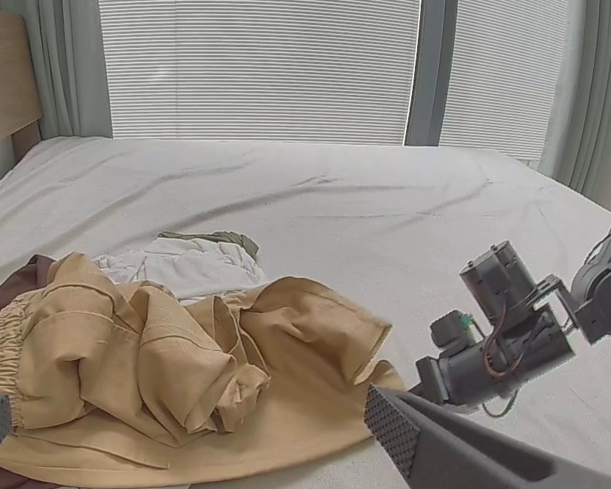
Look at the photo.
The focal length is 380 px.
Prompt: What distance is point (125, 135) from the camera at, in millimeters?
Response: 1357 millimeters

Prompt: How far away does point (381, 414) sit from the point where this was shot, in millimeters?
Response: 104 millimeters

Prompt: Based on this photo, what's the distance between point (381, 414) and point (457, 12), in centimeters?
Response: 180.7 centimeters

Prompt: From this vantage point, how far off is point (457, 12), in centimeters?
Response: 146.4 centimeters

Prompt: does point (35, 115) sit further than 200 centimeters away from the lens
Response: No

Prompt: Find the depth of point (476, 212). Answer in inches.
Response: 39.5 inches

